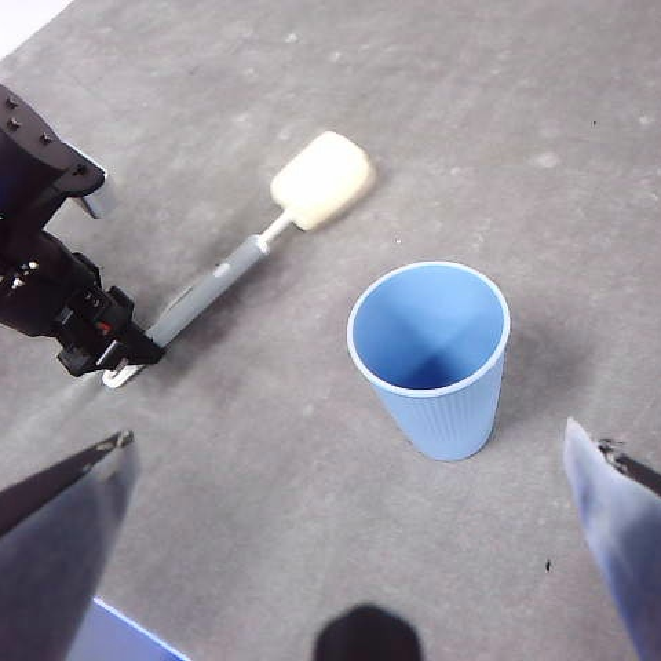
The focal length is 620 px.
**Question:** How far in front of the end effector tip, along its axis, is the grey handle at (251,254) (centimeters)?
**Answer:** Approx. 36.3 centimeters.

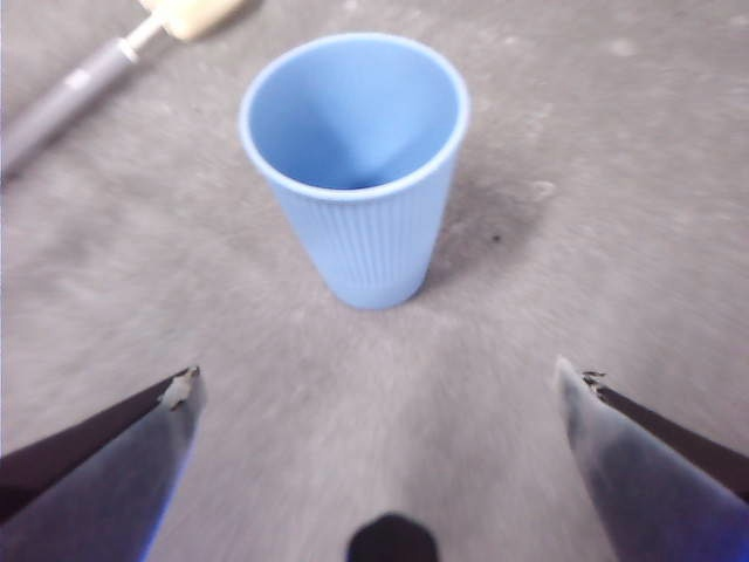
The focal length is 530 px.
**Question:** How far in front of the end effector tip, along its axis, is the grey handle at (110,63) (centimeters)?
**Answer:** Approx. 26.5 centimeters.

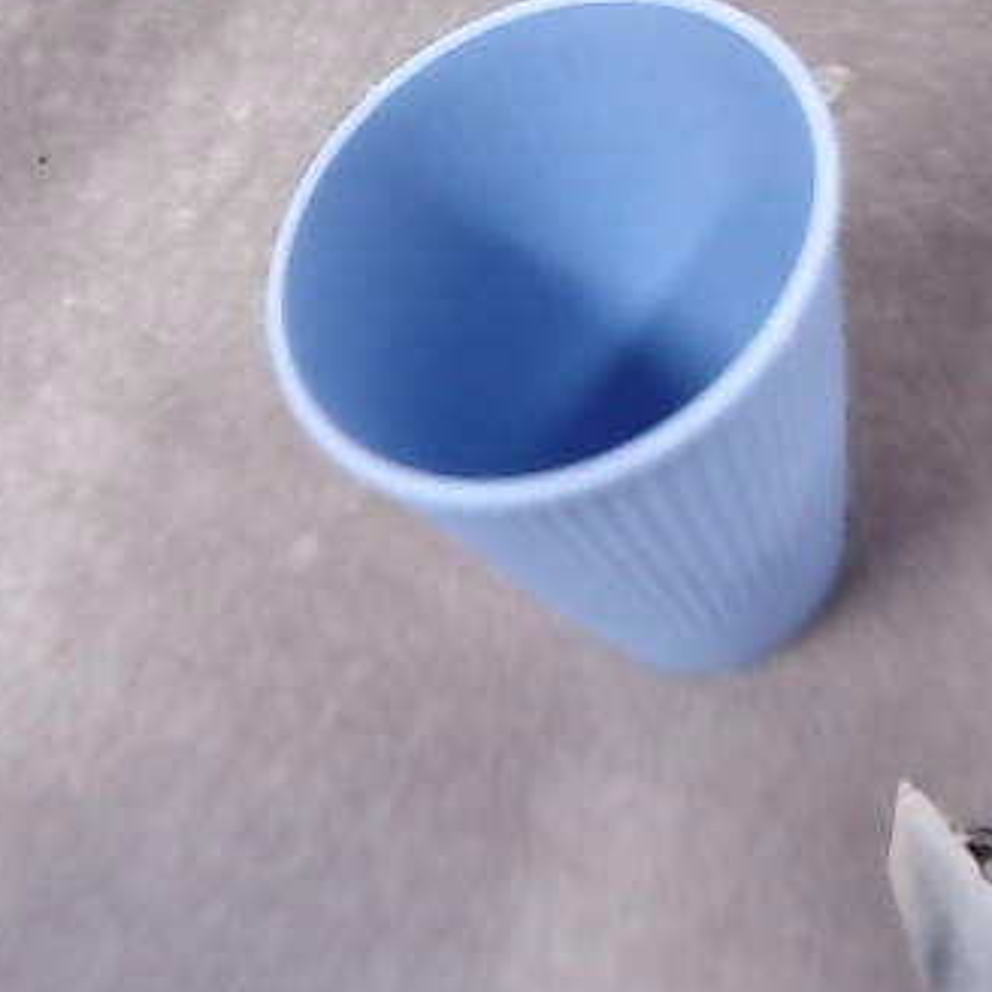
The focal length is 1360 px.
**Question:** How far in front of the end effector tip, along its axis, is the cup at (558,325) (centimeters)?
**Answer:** Approx. 13.1 centimeters.

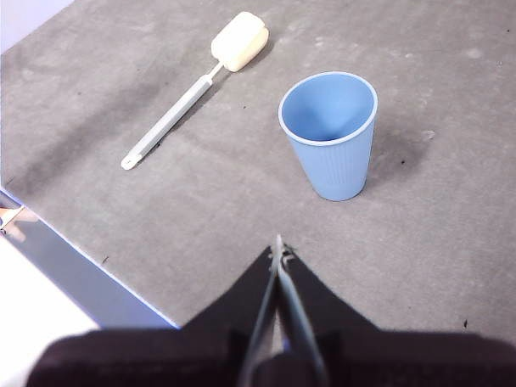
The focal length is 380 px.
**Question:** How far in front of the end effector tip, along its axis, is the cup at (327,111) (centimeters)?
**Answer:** Approx. 24.3 centimeters.

